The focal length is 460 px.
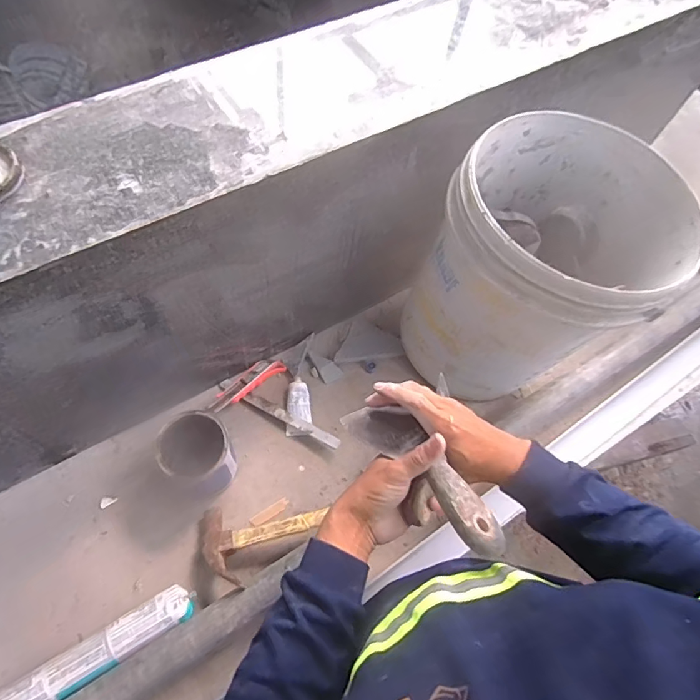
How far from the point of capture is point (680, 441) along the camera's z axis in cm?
177.4

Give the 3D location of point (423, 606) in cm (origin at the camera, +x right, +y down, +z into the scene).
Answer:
(5.4, 19.5, 35.1)

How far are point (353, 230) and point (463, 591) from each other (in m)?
0.477

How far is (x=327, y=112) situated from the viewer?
0.542 meters

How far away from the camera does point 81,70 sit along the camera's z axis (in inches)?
58.18

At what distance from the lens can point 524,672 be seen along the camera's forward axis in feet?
0.800

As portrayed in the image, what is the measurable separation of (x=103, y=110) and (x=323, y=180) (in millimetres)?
256

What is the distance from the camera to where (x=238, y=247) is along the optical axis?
1.800ft

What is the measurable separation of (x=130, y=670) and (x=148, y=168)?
0.613m

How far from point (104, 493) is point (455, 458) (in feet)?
1.847

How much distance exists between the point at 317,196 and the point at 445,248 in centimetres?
19.0

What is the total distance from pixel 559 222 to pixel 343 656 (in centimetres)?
57.4

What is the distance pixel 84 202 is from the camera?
44.2cm

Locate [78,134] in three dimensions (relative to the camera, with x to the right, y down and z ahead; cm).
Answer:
(-29.4, -23.1, 48.2)

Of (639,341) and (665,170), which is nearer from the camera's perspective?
(665,170)

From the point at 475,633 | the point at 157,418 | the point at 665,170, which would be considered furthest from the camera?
the point at 157,418

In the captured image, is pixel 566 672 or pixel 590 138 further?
pixel 590 138

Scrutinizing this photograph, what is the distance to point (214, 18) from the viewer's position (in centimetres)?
158.0

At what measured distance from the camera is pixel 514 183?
2.445ft

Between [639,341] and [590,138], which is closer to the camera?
[590,138]

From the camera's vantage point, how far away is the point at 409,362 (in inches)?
33.47

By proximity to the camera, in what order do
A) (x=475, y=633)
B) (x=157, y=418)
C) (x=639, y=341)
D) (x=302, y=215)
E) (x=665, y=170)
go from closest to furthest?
(x=475, y=633), (x=302, y=215), (x=665, y=170), (x=157, y=418), (x=639, y=341)

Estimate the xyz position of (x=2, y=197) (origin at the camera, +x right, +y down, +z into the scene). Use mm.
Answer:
(-344, -150, 432)
